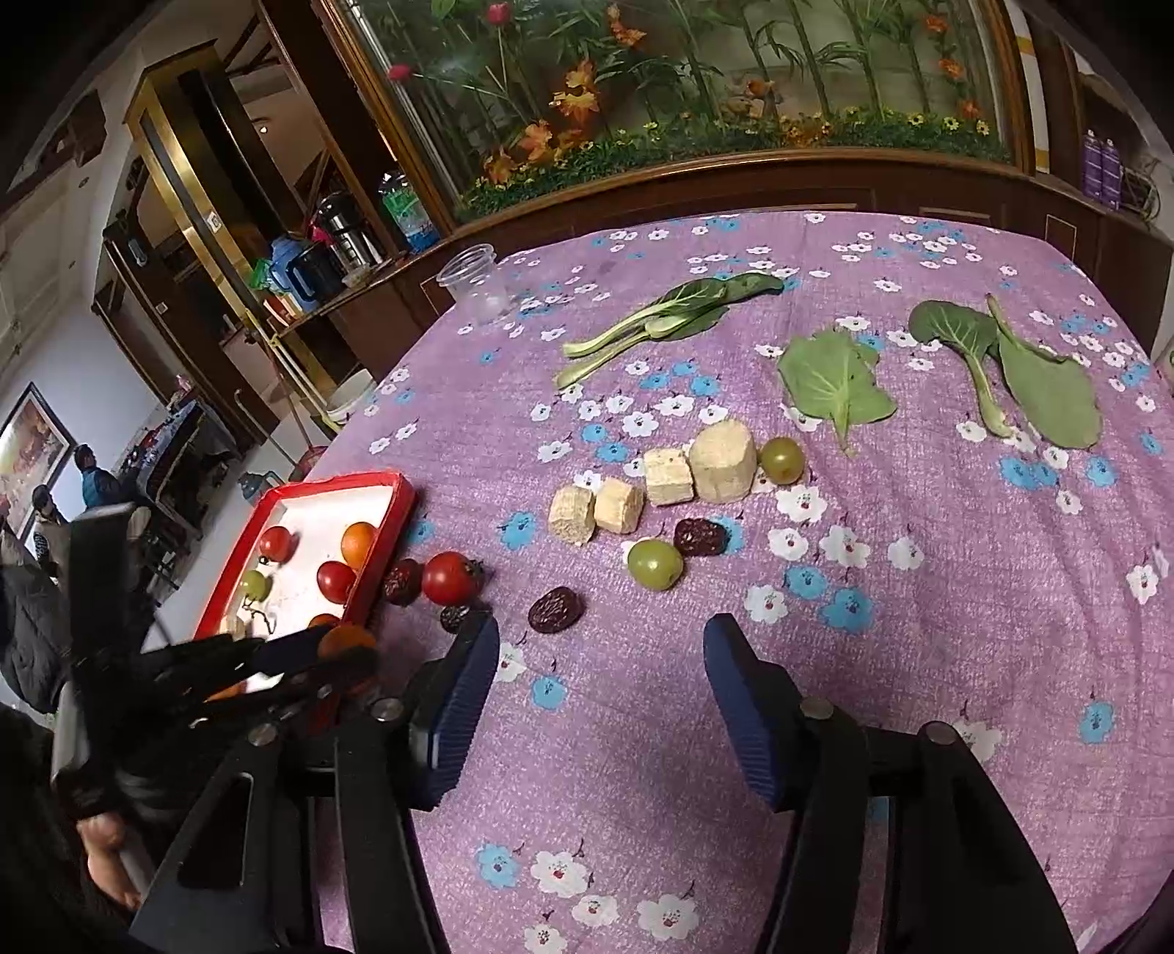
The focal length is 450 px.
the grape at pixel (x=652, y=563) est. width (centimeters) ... 3
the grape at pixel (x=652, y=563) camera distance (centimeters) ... 21
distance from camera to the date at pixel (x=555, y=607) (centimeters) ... 22
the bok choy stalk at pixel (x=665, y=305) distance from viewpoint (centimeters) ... 36
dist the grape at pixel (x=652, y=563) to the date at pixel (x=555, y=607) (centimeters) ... 5
